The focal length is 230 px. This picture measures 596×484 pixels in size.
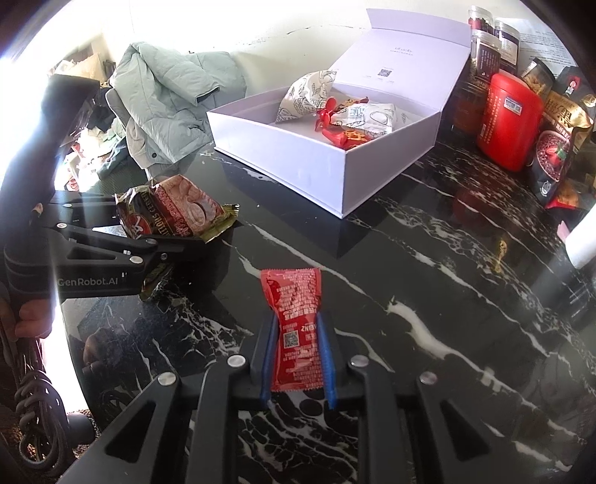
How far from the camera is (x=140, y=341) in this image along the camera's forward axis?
13.0 cm

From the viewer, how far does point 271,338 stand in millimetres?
89

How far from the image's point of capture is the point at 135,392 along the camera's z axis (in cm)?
10.6

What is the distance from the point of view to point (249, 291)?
0.491 feet

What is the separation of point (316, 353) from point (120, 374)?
0.142 metres

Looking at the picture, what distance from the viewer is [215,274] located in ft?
0.526

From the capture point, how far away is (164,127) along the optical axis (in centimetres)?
53.4

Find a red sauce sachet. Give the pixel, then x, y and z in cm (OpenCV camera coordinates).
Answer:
(294, 298), at (-0.1, 2.3, 12.9)

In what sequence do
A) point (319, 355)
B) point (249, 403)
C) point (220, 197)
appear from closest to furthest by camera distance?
point (249, 403), point (319, 355), point (220, 197)

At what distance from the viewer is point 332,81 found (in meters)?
0.262

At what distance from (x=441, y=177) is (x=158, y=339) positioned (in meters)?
0.315

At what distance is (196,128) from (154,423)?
83.8 cm

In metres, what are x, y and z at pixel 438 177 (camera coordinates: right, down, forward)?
(0.163, -0.092, 0.214)

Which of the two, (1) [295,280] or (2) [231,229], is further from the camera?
(2) [231,229]

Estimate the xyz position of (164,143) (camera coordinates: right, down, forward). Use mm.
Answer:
(-399, -347, 551)

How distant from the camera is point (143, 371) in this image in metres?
0.117

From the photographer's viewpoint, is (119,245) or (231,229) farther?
(231,229)

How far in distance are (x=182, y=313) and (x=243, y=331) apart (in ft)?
0.157

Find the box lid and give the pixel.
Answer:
(402,56)
